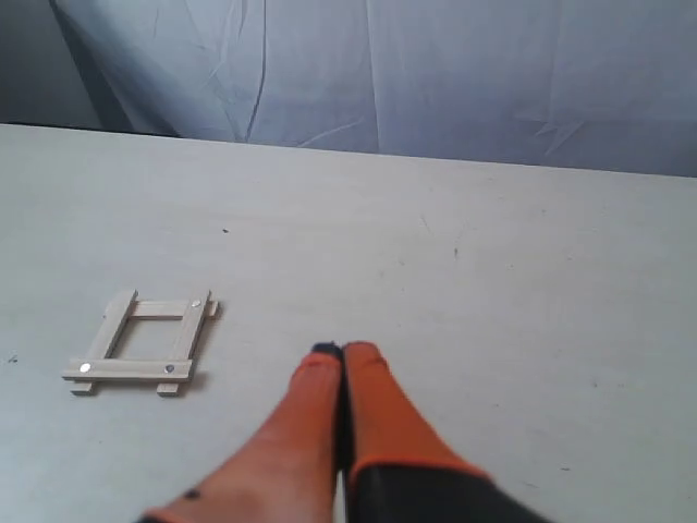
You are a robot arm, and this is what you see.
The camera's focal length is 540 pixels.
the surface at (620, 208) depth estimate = 59cm.
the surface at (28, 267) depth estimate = 60cm.
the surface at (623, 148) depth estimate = 73cm.
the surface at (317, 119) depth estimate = 87cm.
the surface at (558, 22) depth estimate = 66cm.
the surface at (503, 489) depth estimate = 37cm.
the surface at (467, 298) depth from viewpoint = 51cm.
